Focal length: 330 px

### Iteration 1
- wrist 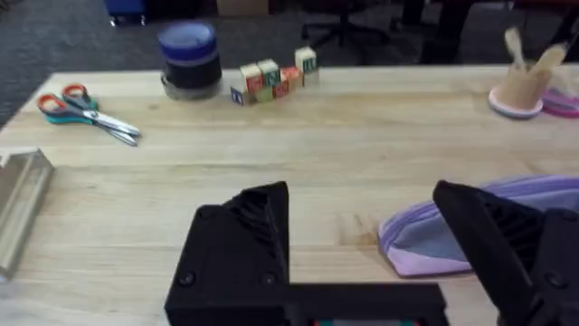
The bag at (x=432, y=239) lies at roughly thirty-three centimetres from the camera.

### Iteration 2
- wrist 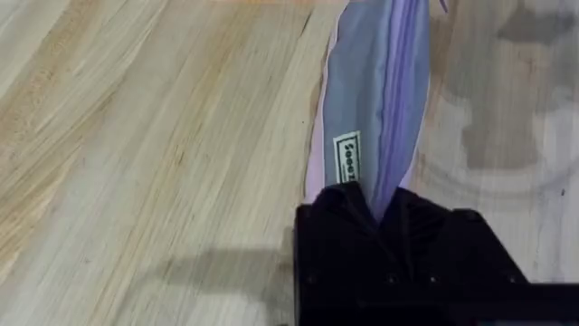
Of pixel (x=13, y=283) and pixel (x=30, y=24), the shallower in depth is pixel (x=13, y=283).
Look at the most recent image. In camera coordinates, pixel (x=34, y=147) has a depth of twenty-seven centimetres.
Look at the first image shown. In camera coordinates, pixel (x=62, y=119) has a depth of fifty-seven centimetres.

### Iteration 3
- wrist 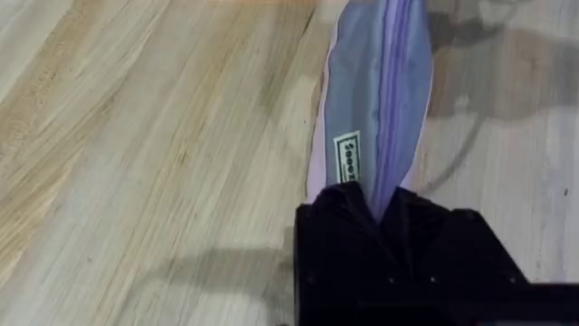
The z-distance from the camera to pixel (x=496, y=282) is ten centimetres.
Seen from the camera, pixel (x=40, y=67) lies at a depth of thirty centimetres.
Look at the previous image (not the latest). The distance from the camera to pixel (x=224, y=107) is twenty-nine centimetres.
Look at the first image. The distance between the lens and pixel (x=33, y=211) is forty-three centimetres.
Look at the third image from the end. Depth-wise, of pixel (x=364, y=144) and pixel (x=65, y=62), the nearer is pixel (x=364, y=144).
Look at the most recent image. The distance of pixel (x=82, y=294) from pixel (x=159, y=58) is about twenty-one centimetres.
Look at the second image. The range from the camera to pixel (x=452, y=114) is twenty-nine centimetres.
